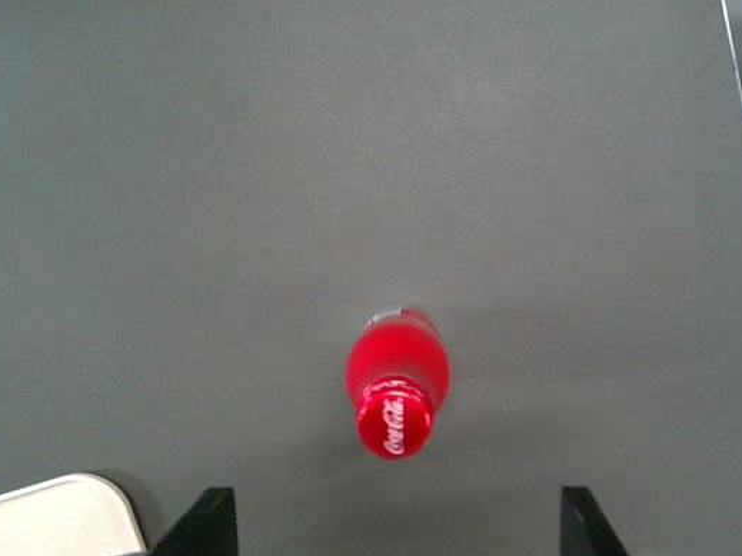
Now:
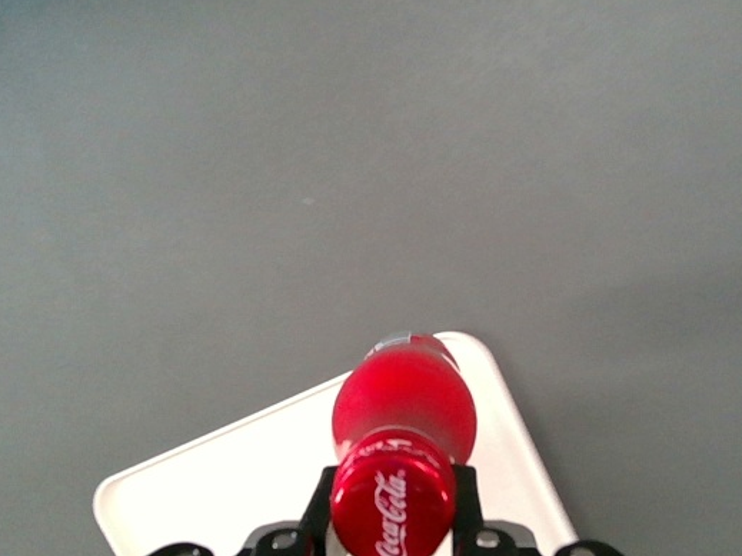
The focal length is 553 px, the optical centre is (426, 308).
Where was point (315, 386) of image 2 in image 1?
out of view
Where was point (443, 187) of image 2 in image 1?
[101, 312]
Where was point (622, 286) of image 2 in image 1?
[285, 447]
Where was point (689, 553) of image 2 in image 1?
out of view
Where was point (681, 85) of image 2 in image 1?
[365, 247]
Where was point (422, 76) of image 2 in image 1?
[92, 186]
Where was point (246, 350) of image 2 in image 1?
out of view
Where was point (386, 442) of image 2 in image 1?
out of view
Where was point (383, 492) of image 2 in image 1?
moved
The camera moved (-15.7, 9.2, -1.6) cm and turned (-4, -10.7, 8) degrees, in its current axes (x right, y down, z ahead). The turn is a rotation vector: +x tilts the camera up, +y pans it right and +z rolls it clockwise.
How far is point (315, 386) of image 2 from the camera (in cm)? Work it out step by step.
In image 1: out of view, so can't triangulate
Depth by eye ≈ 44.9 cm
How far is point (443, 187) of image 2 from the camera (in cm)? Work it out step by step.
In image 1: (101, 312)
Lens distortion: small
With the camera's turn undone = (101, 312) rotated by (4, 10.7, -8) degrees = (228, 309)
Parallax in x = 228 − 443 = -215 px
Pixels from centre = 228 − 426 = -198 px
Depth = (focal length × move right − pixels from centre × move ahead) ÷ parallax = (553 × (-15.7) − (-198) × (-1.6)) ÷ (-215) = (-8682.1 − 316.8) ÷ (-215) = -8998.9 ÷ (-215) = 41.9 cm
